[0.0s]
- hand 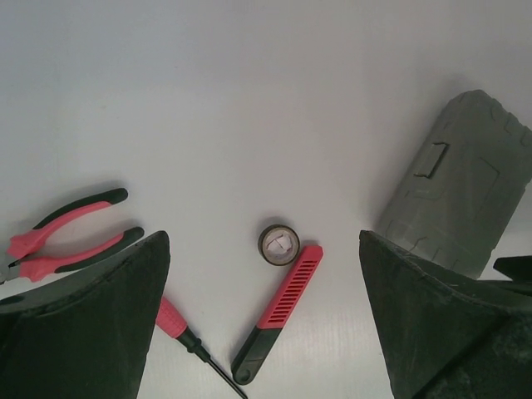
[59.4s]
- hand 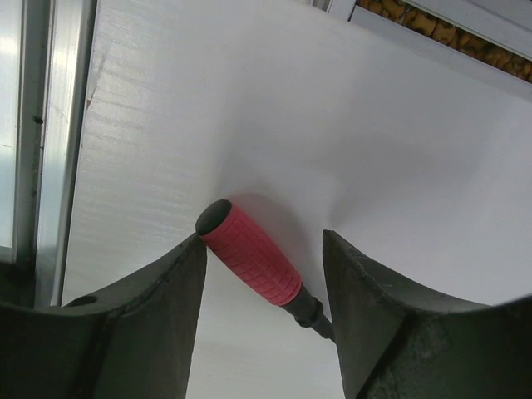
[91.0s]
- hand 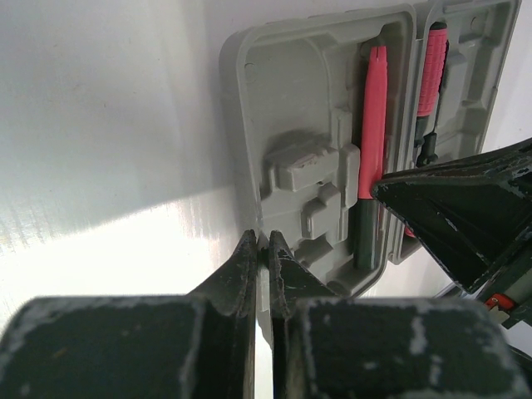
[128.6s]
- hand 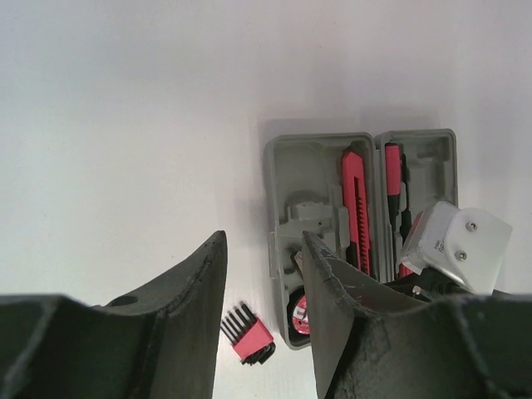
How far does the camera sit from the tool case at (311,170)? Approximately 32.1 cm
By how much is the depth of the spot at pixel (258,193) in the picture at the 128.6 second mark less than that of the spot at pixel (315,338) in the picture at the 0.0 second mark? 4.9 cm
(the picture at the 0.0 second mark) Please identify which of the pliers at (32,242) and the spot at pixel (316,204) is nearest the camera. The pliers at (32,242)
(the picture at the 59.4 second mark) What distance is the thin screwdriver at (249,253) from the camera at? Approximately 13.5 cm
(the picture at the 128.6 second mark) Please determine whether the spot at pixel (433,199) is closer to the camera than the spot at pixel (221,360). No
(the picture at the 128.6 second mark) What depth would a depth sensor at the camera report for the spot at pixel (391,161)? Approximately 34.3 cm
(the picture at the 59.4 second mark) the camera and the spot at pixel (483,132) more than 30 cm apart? No
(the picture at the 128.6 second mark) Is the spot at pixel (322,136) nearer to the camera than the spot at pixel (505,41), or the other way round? The spot at pixel (322,136)
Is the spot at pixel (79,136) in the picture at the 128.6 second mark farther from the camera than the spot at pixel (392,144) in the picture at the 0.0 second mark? No
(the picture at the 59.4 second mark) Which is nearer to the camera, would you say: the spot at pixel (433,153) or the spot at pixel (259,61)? The spot at pixel (259,61)
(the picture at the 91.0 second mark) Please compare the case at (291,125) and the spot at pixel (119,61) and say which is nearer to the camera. The spot at pixel (119,61)
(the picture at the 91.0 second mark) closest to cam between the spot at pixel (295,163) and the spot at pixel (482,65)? The spot at pixel (295,163)
